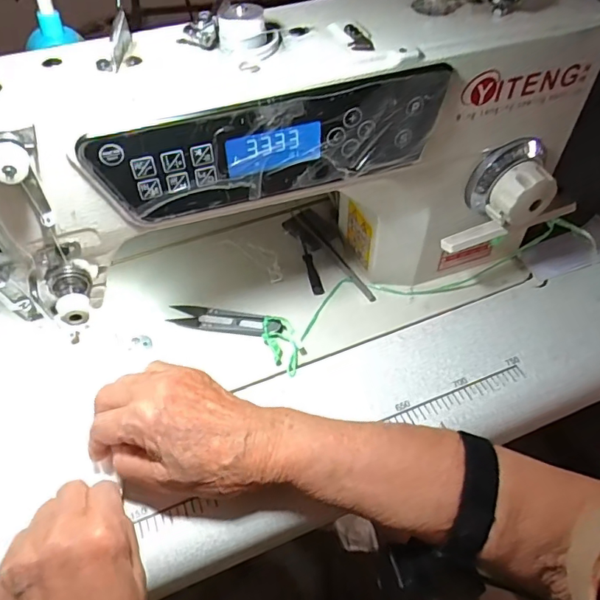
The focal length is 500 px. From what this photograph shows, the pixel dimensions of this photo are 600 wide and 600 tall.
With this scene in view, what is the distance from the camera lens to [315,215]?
0.487 meters

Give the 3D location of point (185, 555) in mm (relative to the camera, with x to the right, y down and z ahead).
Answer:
(-74, 164, 319)

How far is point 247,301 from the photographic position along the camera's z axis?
437mm

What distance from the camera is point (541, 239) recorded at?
0.418 meters

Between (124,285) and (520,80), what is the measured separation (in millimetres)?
349

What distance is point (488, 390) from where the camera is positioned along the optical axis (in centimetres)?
37.4

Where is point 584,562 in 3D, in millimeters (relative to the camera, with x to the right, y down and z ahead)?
(161, 149, 282)

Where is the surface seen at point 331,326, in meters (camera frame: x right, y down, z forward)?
(0.026, 0.022, 0.415)

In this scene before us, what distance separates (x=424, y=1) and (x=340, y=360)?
25.3cm

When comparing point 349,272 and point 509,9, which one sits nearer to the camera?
point 509,9

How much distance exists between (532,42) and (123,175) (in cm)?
24.8

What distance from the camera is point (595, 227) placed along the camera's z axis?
0.451 meters

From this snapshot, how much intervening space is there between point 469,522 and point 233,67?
295 mm

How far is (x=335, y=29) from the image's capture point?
285 millimetres

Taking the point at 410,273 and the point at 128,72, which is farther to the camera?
the point at 410,273

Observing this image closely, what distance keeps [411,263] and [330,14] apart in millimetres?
200

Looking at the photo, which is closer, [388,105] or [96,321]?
[388,105]

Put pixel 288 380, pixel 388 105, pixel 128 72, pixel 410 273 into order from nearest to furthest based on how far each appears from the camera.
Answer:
1. pixel 128 72
2. pixel 388 105
3. pixel 288 380
4. pixel 410 273

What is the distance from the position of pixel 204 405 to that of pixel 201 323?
11.7cm

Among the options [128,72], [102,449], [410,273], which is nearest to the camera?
[128,72]

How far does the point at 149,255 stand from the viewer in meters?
0.477

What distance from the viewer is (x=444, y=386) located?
37.7 centimetres

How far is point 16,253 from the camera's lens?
0.916 ft
